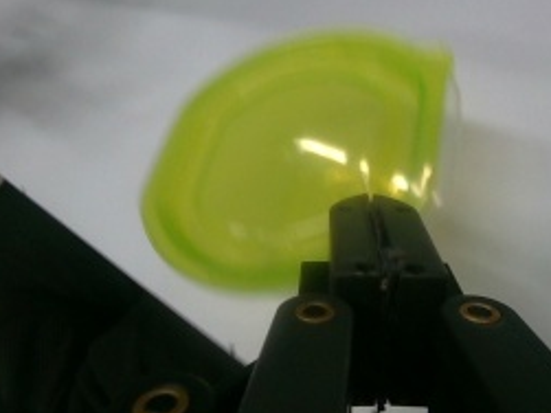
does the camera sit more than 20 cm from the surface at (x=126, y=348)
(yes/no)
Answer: Yes
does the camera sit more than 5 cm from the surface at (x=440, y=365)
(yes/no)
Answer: Yes
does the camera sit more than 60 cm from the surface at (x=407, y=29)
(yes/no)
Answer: No
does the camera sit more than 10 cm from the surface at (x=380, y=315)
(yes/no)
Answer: No
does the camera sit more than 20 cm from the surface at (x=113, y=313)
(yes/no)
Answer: Yes
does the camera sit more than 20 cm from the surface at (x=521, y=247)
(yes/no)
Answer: No
